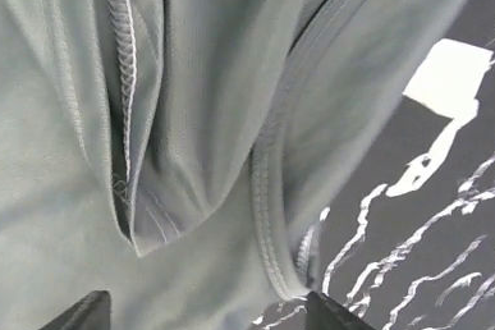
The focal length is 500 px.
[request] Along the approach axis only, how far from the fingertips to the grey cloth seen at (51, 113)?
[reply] ~6.5 centimetres
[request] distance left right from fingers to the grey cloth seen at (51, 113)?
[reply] left by 5.4 centimetres
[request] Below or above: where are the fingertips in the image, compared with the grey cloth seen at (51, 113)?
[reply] below
